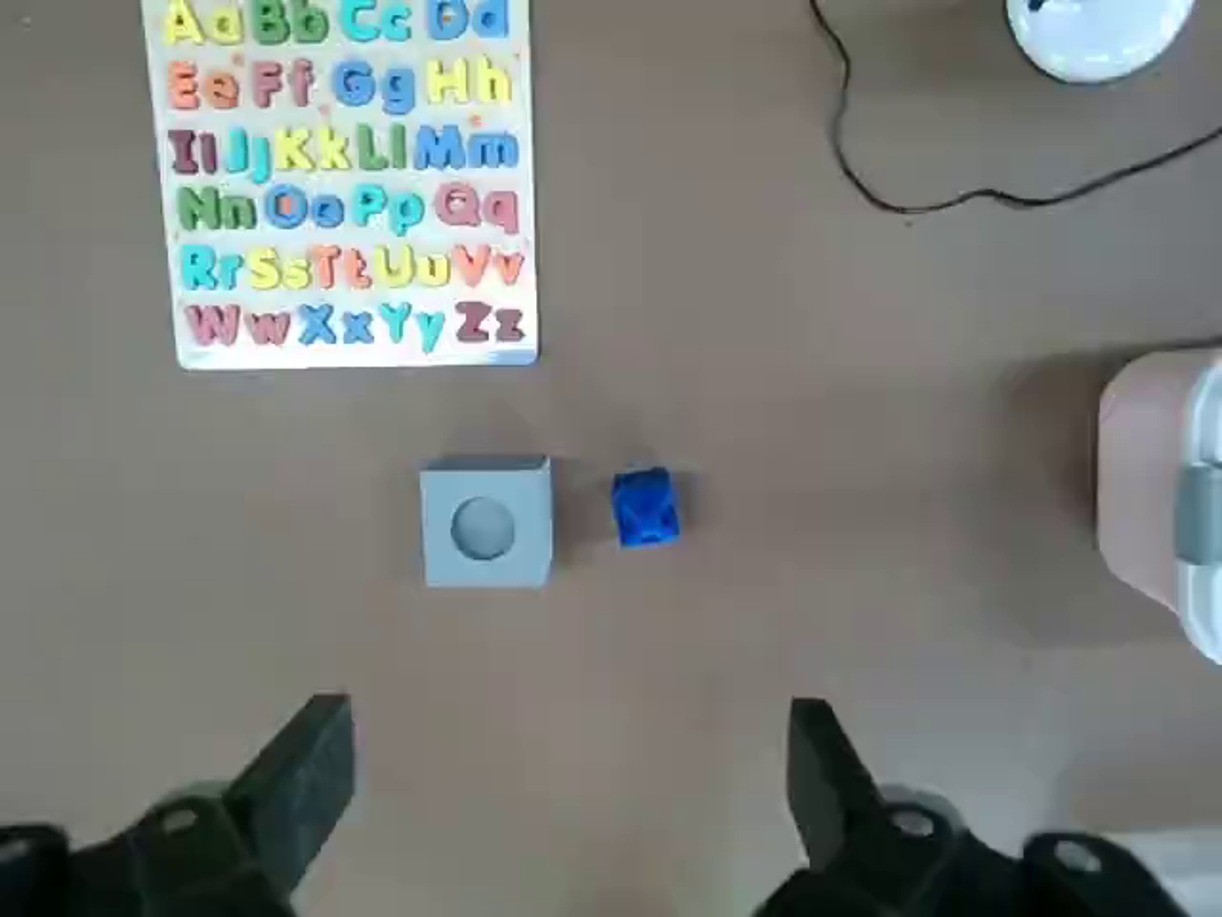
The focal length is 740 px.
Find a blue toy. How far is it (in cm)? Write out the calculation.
Pixel: (642, 495)
Edges: (615, 512), (676, 503)
Size in pixels = √((676 − 615)² + (512 − 503)²) = 62 px
True size ≈ 4.6 cm
Distance from the camera = focal length × true size ÷ size in pixels = 740 × 4.6 ÷ 62 = 54.9 cm
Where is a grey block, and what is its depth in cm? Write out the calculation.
Pixel: (485, 505)
Edges: (422, 522), (552, 522)
Size in pixels = 552 − 422 = 130 px
True size ≈ 9.8 cm
Distance from the camera = focal length × true size ÷ size in pixels = 740 × 9.8 ÷ 130 = 55.8 cm
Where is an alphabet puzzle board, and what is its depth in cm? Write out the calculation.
Pixel: (346, 151)
Edges: (162, 185), (530, 179)
Size in pixels = √((530 − 162)² + (185 − 179)²) = 368 px
True size ≈ 29.7 cm
Distance from the camera = focal length × true size ÷ size in pixels = 740 × 29.7 ÷ 368 = 59.7 cm
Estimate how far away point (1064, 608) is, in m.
0.645
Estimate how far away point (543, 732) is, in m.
0.668
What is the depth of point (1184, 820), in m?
0.678
